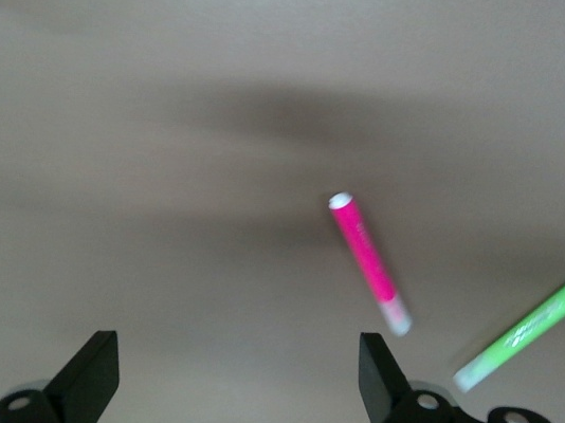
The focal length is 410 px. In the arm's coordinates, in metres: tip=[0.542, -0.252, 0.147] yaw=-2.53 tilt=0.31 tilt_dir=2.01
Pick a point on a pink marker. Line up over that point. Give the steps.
Pink marker: pixel (343, 207)
Spot straight below the gripper: (262, 190)
Offset right in the image ≈ 0.059 m
Offset up in the image ≈ -0.011 m
Image right, in the arm's axes = (cos(yaw), sin(yaw)) = (cos(-2.53), sin(-2.53)) = (-0.819, -0.574)
Image up, in the arm's axes = (-sin(yaw), cos(yaw)) = (0.574, -0.819)
Move = offset right × image right + offset up × image up = 0.059 × (-0.819, -0.574) + (-0.011) × (0.574, -0.819) = (-0.055, -0.025) m
Goal = tip + move = (0.542, -0.252) + (-0.055, -0.025) = (0.487, -0.277) m
Distance to move = √((-0.055)² + (-0.025)²) = 0.060 m
Lined up before moving (within 0.02 m)? 0.060 ≥ 0.02, so no
